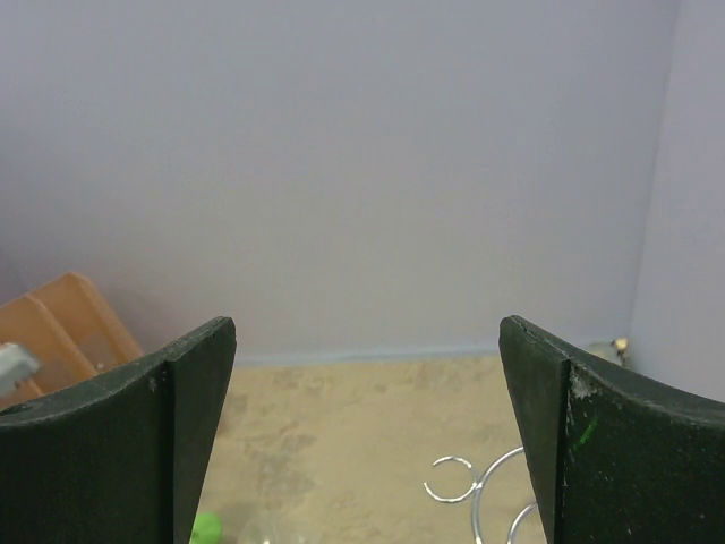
Input: Assess if the spot at pixel column 556, row 459 is at a larger distance from the camera than the spot at pixel column 421, row 84. Write 1 for yes and 0 for no.
Output: 0
Input: For this image, determine the depth of the spot at pixel column 544, row 383. I need it in metres. A rough figure will do. Answer in a sentence.
Output: The range from the camera to the spot at pixel column 544, row 383 is 0.11 m.
Input: How far does the spot at pixel column 227, row 434 lie from the point of view of this shot (metres)? A rough figure will do. Answer in a sentence.
Output: The camera's distance to the spot at pixel column 227, row 434 comes out to 0.79 m.
Input: By what amount is the spot at pixel column 216, row 443 deeper than the spot at pixel column 597, row 169 (metres)? A rough figure will do. Answer in a sentence.
Output: The distance from the camera to the spot at pixel column 216, row 443 minus the distance to the spot at pixel column 597, row 169 comes out to 0.11 m.
